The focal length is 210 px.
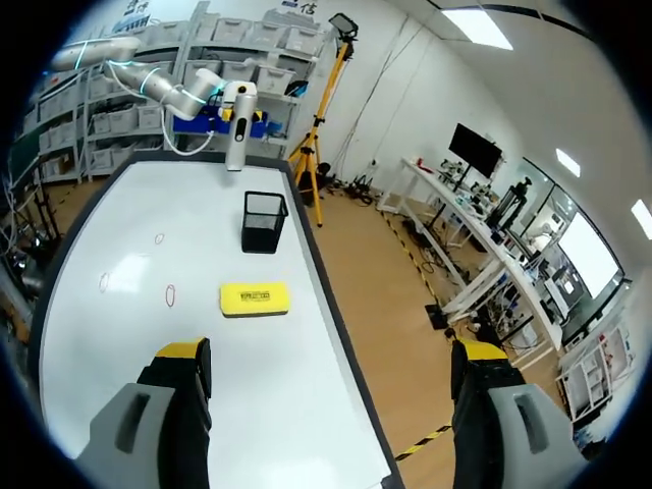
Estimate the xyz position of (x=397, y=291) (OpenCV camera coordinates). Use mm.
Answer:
(541, 345, 1668)

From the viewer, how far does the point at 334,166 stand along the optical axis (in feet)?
8.735

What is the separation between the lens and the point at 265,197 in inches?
15.64

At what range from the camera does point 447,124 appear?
2.530 meters

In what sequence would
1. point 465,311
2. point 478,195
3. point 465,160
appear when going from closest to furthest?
point 465,311, point 465,160, point 478,195

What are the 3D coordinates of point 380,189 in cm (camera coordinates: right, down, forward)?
(74.5, -90.2, 311.5)

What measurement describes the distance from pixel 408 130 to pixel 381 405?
3064 mm

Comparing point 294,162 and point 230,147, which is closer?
point 230,147

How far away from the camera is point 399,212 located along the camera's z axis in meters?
2.862

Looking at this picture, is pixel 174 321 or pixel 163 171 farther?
pixel 163 171

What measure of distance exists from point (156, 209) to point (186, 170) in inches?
8.54

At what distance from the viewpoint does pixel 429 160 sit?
2.937 m

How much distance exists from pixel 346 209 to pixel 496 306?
2209 mm

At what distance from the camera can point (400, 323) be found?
1.434m

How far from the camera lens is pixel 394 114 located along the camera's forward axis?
7.563 ft

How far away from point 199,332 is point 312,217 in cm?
177.6

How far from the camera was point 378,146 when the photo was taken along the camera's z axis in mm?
2593

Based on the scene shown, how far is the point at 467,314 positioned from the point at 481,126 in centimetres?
323.1

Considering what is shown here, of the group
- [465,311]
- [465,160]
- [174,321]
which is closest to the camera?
[174,321]

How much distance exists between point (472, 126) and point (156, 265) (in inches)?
162.63

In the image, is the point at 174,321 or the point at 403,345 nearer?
the point at 174,321

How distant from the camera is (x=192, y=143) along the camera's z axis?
5.498ft

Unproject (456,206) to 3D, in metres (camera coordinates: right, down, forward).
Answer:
(1.030, -0.354, 1.524)
